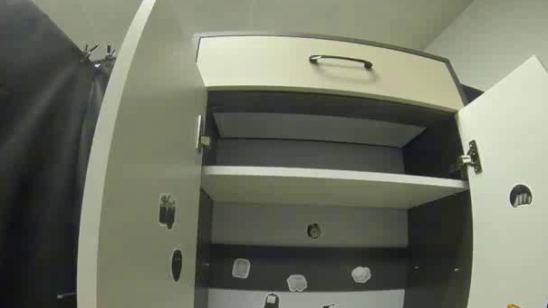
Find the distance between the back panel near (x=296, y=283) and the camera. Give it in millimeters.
551 millimeters
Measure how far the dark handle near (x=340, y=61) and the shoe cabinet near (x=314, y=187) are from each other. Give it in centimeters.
28.6 centimeters
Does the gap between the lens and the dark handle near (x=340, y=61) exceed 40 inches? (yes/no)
no
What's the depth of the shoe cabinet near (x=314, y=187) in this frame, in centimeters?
47.4 centimeters
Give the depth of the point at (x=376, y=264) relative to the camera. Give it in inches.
23.2 inches
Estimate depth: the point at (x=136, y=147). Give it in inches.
8.2 inches
